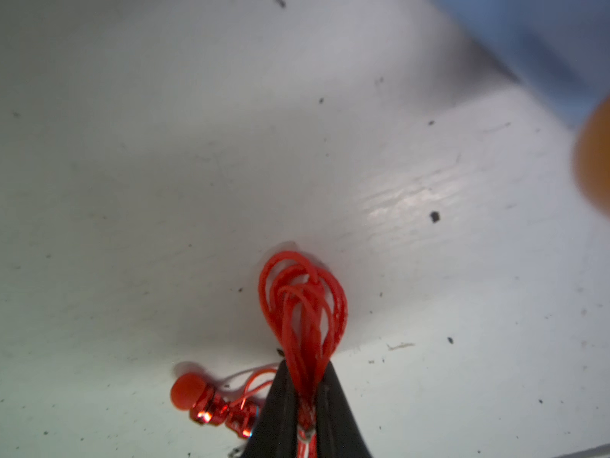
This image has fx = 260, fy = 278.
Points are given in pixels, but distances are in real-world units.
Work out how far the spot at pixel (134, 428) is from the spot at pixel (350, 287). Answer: 11.7 cm
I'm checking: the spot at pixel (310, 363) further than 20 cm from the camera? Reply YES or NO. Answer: NO
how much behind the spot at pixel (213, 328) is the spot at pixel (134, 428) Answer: 2.4 cm
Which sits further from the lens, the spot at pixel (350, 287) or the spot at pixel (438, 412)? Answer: the spot at pixel (438, 412)
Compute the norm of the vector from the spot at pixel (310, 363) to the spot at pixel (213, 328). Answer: 3.7 cm
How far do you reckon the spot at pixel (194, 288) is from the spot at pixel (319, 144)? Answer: 5.9 cm
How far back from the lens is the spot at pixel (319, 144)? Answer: 6.7 cm
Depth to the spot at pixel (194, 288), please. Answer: 8.6 cm
